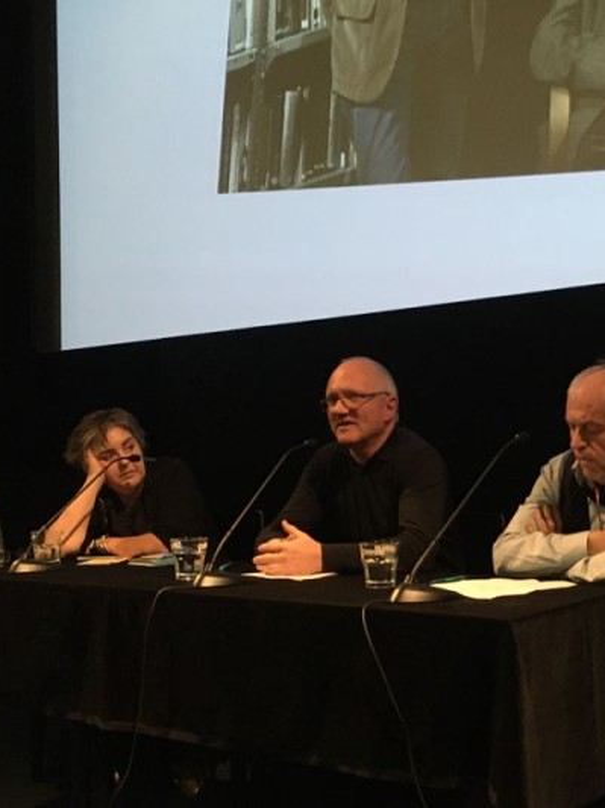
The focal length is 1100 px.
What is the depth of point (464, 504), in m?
1.840
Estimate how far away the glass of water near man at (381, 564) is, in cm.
205.5
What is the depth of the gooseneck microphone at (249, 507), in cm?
215.4
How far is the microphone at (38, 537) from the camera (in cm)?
254.3
